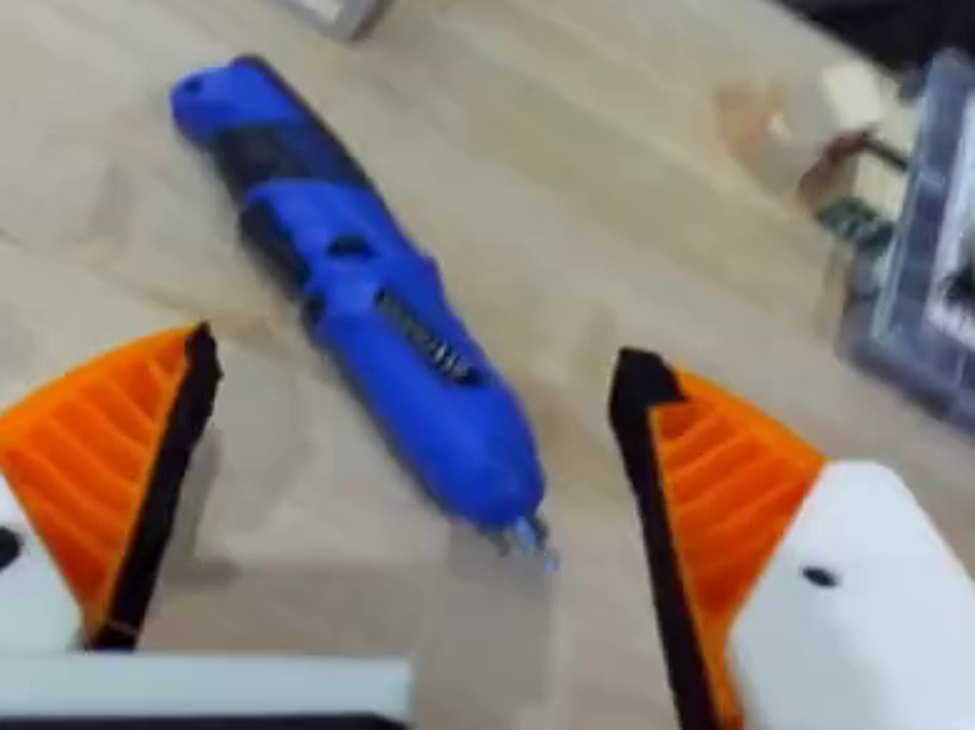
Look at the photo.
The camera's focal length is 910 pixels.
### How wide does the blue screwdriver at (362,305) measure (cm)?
5.2

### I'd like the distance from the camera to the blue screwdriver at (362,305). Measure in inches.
12.6

